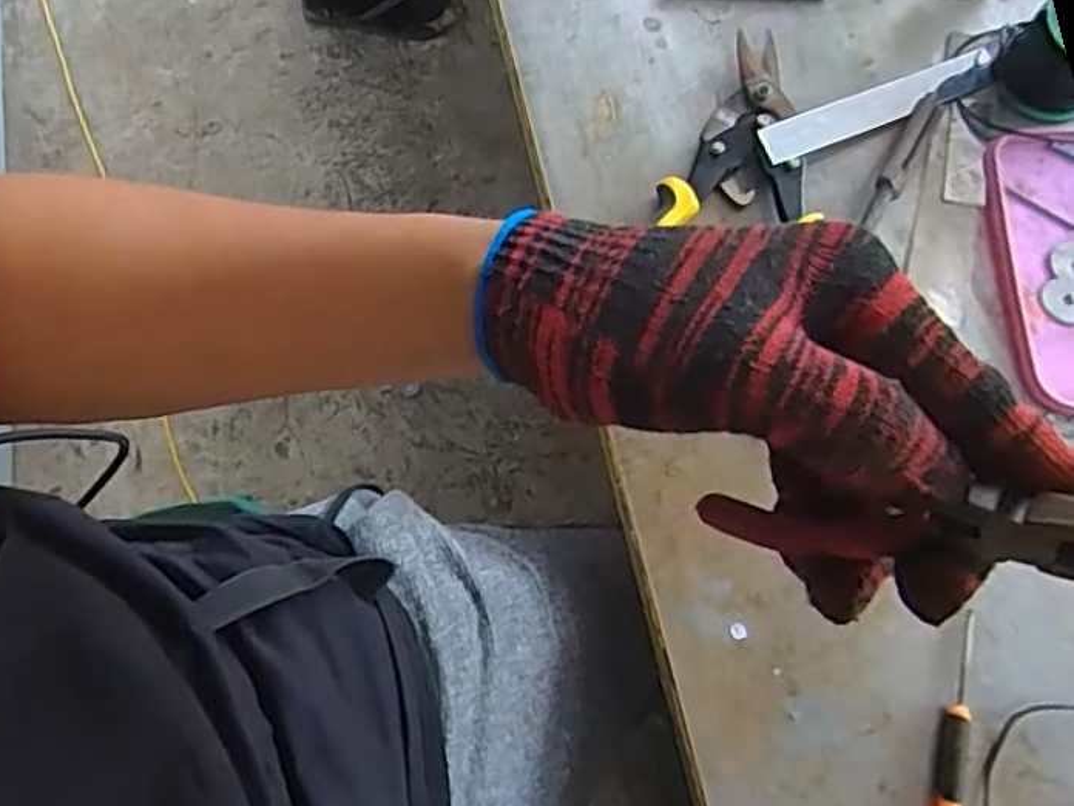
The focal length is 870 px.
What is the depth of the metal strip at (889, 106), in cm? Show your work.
Endpoints: (762, 149), (989, 65)
Real span ≈ 16.1 cm
Span in pixels = sqrt((989 - 762)^2 + (149 - 65)^2) = 242 px
Depth = focal length * real span / span in pixels = 870 * 16.1 / 242 = 57.9 cm
